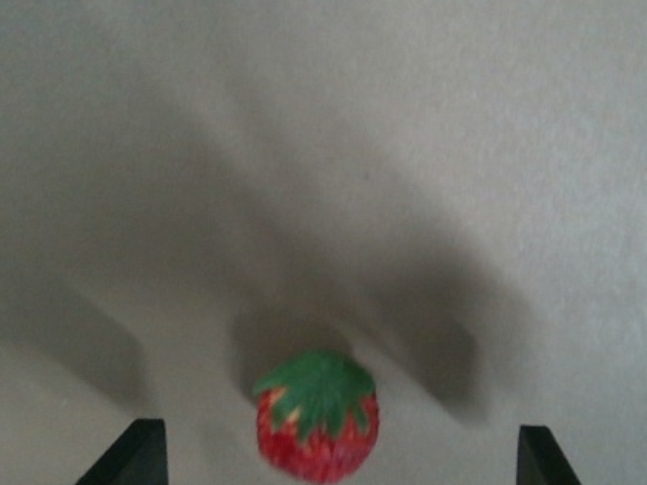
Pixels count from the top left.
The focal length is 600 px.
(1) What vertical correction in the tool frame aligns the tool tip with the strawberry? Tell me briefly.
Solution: A correction of 2.3 cm up.
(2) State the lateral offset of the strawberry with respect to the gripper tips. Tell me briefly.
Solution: Should be 0.4 cm to the left.
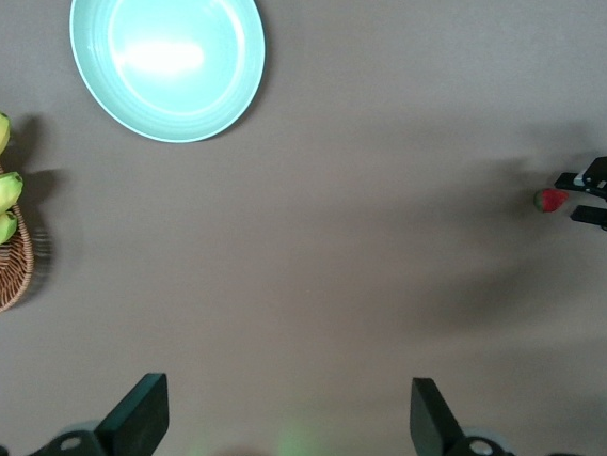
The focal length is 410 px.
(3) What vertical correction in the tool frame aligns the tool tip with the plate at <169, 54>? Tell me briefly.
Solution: A correction of 24.3 cm up.
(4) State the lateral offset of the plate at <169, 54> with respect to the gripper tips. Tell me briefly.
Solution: Should be 15.1 cm to the left.
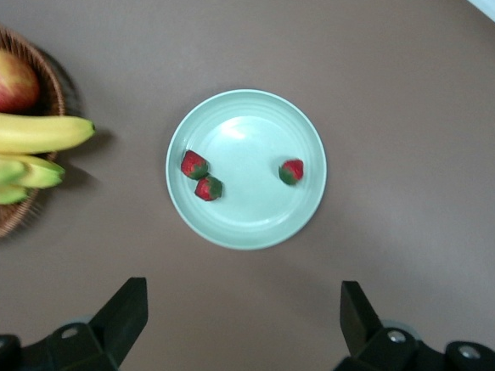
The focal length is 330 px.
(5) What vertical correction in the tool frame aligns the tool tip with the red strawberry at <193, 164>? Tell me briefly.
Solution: A correction of 5.3 cm up.
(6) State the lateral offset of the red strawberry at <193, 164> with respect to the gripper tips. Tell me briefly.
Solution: Should be 7.8 cm to the left.
